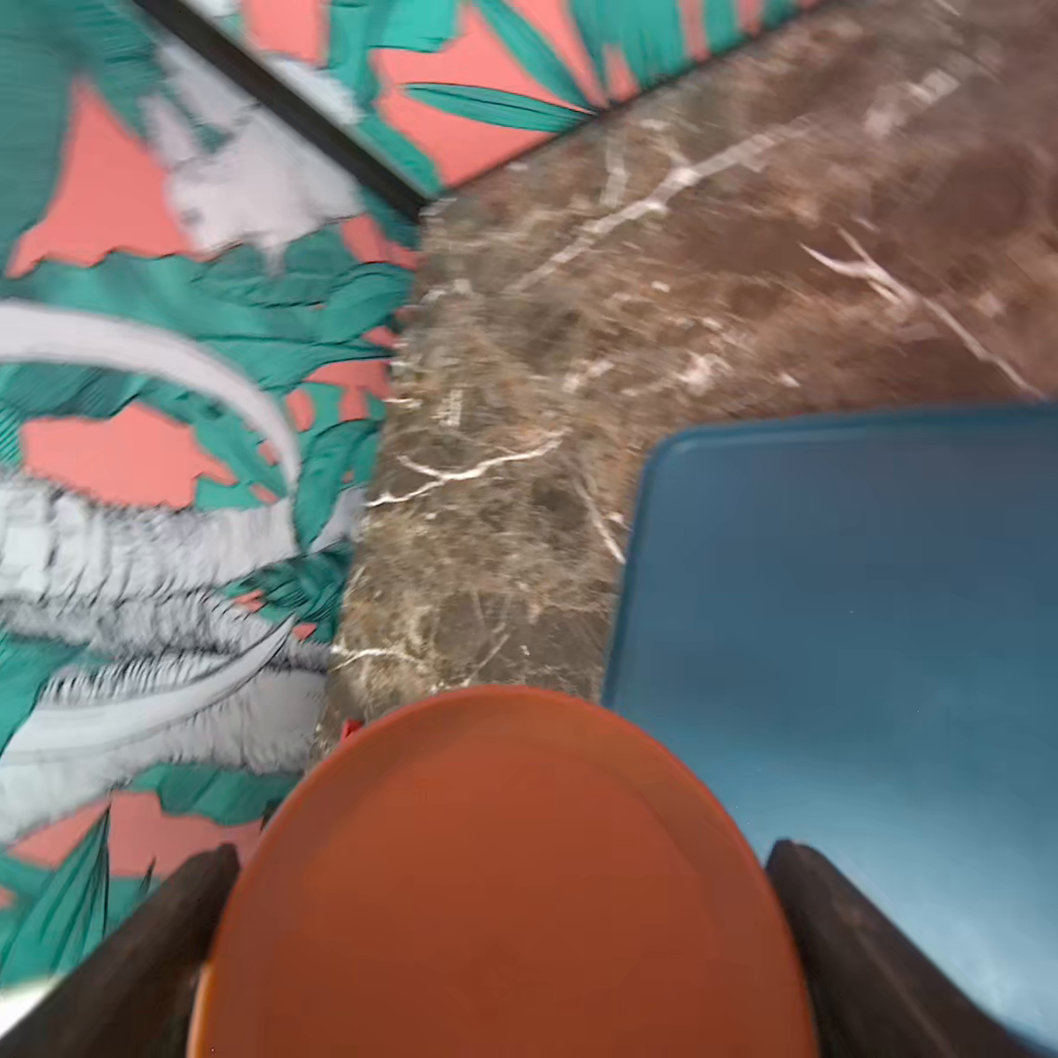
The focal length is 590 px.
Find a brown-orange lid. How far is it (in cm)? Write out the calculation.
Position in the image: (504, 915)
Edges: (244, 871), (763, 871)
Apparent size = 763 - 244 = 519 px
Physical size ~ 7.2 cm
Distance = focal length * physical size / apparent size = 590 * 7.2 / 519 = 8.2 cm
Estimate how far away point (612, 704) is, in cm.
41.4
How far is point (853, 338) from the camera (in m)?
0.358
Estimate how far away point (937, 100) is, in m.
0.353
